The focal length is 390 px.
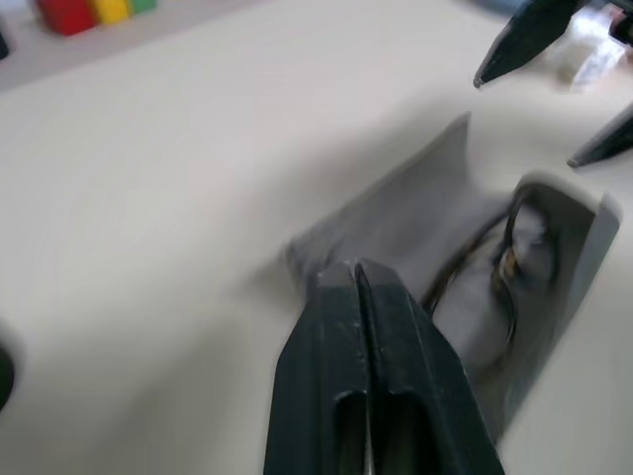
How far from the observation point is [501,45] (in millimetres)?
179

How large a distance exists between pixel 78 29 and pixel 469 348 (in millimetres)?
512

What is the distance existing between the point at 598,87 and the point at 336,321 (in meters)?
0.391

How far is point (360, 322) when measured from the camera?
6.9 centimetres

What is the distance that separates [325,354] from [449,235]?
6.90 inches

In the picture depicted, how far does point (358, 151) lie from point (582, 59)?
259mm

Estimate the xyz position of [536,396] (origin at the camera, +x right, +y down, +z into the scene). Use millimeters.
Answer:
(94, 67, 165)

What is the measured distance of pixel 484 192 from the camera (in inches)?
9.74

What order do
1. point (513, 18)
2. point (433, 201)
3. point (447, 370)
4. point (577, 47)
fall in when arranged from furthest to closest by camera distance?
point (577, 47) → point (433, 201) → point (513, 18) → point (447, 370)

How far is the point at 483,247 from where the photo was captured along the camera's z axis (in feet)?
0.693

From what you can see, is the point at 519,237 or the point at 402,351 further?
the point at 519,237

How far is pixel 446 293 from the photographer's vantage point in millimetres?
195

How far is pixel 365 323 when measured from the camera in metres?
0.070

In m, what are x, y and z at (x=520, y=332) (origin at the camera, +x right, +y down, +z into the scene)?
(0.094, 0.043, 0.179)

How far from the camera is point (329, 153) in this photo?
272 mm

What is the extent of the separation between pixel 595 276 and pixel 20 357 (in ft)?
0.957

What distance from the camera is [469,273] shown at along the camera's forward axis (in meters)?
0.201

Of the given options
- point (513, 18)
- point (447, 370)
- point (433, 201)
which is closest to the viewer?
point (447, 370)

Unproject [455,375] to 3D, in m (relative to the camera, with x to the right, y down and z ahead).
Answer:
(0.022, 0.021, 0.061)

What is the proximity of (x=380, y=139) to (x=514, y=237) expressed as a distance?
0.117 m

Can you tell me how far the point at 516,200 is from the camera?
235 mm

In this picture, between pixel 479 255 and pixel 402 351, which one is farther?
pixel 479 255
